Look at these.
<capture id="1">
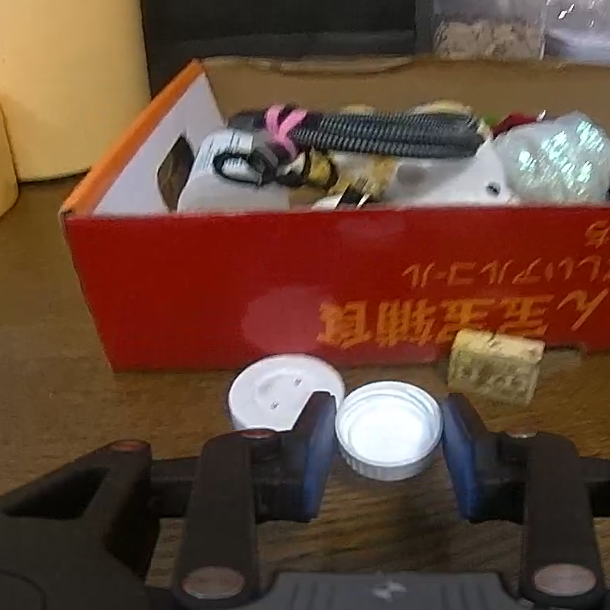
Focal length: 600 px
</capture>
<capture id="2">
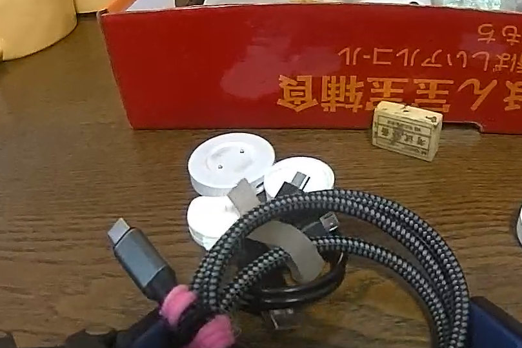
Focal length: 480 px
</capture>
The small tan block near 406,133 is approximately 3.3 cm in width.
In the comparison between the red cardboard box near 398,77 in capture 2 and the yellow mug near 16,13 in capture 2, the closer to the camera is the red cardboard box.
